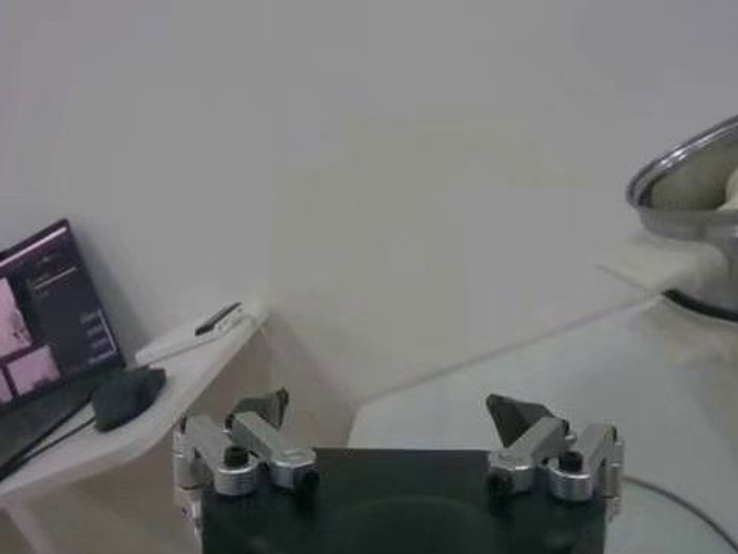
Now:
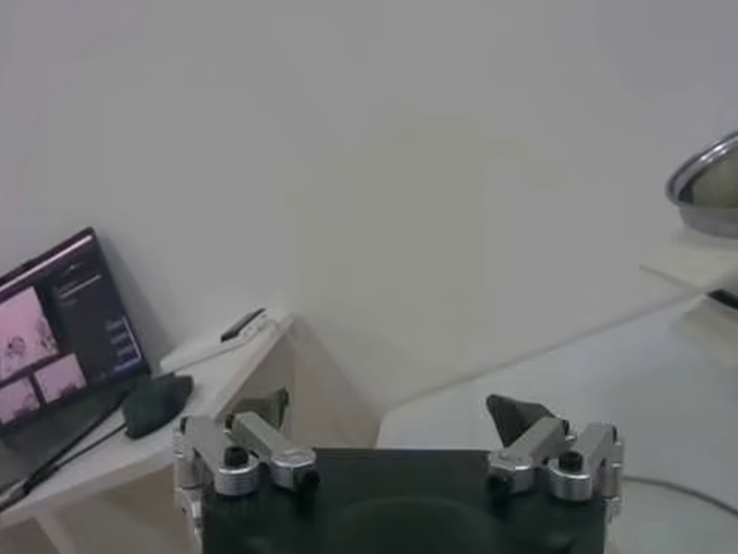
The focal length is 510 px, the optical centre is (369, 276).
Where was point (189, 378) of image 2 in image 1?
[161, 371]
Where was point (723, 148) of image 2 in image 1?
[682, 154]
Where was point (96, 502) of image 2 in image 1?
[70, 495]
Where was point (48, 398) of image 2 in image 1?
[21, 390]
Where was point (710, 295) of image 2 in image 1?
[665, 295]
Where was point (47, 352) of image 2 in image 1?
[20, 344]
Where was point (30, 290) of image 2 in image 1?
[3, 282]
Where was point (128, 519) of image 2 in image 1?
[103, 511]
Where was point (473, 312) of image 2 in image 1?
[447, 308]
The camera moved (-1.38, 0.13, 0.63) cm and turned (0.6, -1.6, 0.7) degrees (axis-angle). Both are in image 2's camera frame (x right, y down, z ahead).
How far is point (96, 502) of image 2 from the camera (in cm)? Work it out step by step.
In image 1: (70, 495)
Lens distortion: small
Corrected for the turn = (70, 495) rotated by (-0.6, 1.6, -0.7) degrees = (90, 501)
Disparity in x = 90 − 96 = -6 px, too small to triangulate
Depth by eye ≈ 93.3 cm
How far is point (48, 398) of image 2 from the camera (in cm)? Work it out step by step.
In image 1: (21, 390)
Lens distortion: small
Corrected for the turn = (21, 390) rotated by (-0.6, 1.6, -0.7) degrees = (42, 398)
Disparity in x = 42 − 48 = -6 px, too small to triangulate
Depth by eye ≈ 84.0 cm
